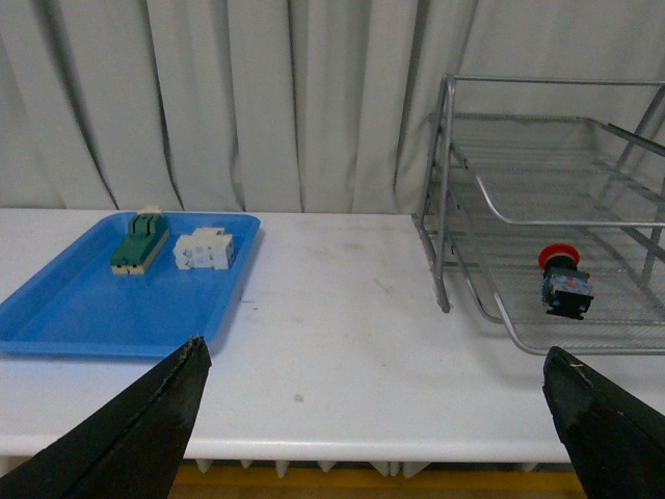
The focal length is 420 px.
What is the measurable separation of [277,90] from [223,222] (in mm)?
230

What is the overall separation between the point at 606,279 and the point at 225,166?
61.8 cm

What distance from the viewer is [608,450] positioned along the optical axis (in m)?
0.08

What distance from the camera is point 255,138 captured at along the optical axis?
2.242 feet

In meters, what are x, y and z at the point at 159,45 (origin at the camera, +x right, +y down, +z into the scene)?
(-0.253, -0.309, 0.603)

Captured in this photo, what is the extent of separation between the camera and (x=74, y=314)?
1.701 ft

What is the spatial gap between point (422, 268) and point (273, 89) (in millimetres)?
355

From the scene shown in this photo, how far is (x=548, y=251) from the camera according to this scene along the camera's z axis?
42.2cm

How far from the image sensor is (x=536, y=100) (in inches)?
25.26

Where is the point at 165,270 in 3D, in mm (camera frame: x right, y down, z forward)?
(-242, 22, 603)

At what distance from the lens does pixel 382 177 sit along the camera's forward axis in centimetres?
71.5

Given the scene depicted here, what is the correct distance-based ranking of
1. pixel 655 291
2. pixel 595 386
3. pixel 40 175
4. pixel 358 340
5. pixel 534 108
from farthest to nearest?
pixel 40 175 > pixel 534 108 > pixel 655 291 > pixel 358 340 > pixel 595 386

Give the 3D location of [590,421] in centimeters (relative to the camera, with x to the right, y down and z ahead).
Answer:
(5.2, 3.3, 8.3)

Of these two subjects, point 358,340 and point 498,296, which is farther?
point 358,340

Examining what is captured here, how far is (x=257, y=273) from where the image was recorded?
23.67 inches

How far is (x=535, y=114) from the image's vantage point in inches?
25.71

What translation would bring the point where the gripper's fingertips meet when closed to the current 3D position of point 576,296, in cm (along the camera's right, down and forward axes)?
(20.7, 1.5, 26.3)

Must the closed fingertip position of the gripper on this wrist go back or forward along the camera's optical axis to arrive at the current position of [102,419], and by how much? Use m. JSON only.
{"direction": "back", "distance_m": 0.031}

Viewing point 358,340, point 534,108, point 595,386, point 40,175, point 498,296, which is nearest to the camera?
point 595,386

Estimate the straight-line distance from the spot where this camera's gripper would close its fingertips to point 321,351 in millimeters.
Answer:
377

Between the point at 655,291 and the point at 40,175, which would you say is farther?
the point at 40,175

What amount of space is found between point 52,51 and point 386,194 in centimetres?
56.3

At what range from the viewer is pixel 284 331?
1.635ft

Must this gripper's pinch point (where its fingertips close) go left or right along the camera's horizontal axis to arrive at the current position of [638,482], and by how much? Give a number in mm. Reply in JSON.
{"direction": "right", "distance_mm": 45}

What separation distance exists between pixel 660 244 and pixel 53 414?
0.72 metres

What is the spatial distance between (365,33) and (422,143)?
19.1 cm

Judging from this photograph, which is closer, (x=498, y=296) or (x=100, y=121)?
(x=498, y=296)
